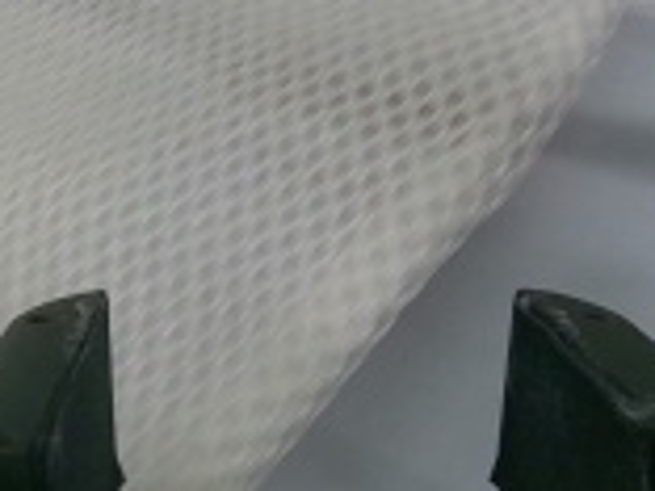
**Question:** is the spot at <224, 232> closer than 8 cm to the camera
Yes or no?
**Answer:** No.

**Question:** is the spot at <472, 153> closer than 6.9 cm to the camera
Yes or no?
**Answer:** No.

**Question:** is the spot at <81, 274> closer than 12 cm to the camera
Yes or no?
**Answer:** No.

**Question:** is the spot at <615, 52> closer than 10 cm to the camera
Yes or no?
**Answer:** No.

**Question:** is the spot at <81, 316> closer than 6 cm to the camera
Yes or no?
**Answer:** No.

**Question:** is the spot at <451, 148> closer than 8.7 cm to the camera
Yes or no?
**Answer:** No.

